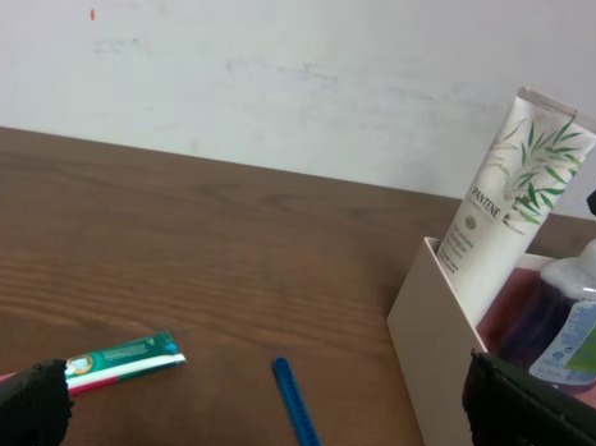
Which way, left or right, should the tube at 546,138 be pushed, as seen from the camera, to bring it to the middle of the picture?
left
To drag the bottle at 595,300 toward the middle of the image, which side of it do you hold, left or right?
left
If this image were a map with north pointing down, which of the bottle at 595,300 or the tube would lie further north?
the bottle
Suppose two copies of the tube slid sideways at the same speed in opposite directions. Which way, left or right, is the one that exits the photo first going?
right
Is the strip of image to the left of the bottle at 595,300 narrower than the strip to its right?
no
